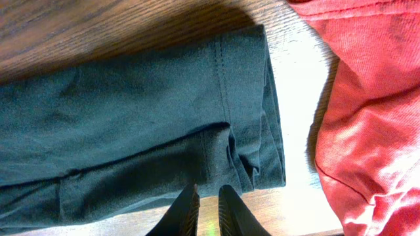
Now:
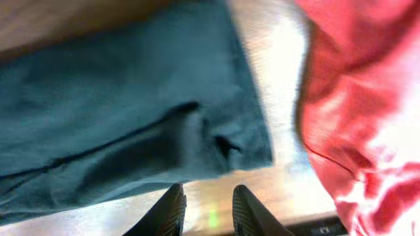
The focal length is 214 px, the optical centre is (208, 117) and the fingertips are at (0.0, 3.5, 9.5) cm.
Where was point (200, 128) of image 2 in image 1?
[227, 146]
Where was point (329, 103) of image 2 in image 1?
[345, 131]
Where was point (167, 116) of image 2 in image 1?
[194, 133]
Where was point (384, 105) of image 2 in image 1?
[400, 137]
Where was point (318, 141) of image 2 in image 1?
[332, 165]
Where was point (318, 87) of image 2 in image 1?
[336, 116]
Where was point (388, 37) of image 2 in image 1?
[412, 80]
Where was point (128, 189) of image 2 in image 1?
[140, 204]
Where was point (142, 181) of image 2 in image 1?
[159, 197]
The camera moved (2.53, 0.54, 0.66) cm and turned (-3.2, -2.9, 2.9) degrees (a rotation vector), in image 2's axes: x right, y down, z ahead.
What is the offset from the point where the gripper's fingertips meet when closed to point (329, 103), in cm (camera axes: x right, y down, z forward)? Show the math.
Match in image 1: (345, 131)
Lens distortion: small
Without the rotation = (345, 131) rotated by (3.2, 2.9, -2.9) degrees = (361, 112)
Disparity in x = 361 − 329 = 32 px
Pixels from centre = 361 − 208 = 153 px
Depth = (focal length × move right − pixels from centre × move ahead) ÷ disparity = (214 × 2.53 − 153 × 0.66) ÷ 32 = (541.42 − 100.98) ÷ 32 = 440.44 ÷ 32 = 13.8 cm
Right of the camera = (x − centre x) × depth ÷ focal length = (329 − 208) × 13.8 ÷ 214 = 7.8 cm
Down from the camera = (y − centre y) × depth ÷ focal length = (103 − 117) × 13.8 ÷ 214 = -0.9 cm
From the fingertips = (right, down, depth) − fingertips = (7.8, -0.9, 13.8) − (0.0, 3.5, 9.5) = (7.8, -4.4, 4.3) cm
If I closed now, would that point be between the fingertips? no
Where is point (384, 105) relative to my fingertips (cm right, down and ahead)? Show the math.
Match in image 1: (400, 137)
Lens distortion: small
Without the rotation = (400, 137) rotated by (3.2, 2.9, -2.9) degrees = (420, 115)
Disparity in x = 420 − 384 = 36 px
Pixels from centre = 420 − 208 = 212 px
Depth = (focal length × move right − pixels from centre × move ahead) ÷ disparity = (214 × 2.53 − 212 × 0.66) ÷ 36 = (541.42 − 139.92) ÷ 36 = 401.5 ÷ 36 = 11.2 cm
Right of the camera ≈ 9.4 cm
Down from the camera ≈ -0.6 cm
From the fingertips = (right, down, depth) − fingertips = (9.4, -0.6, 11.2) − (0.0, 3.5, 9.5) = (9.4, -4.1, 1.7) cm
If I closed now, would that point be between the fingertips? no
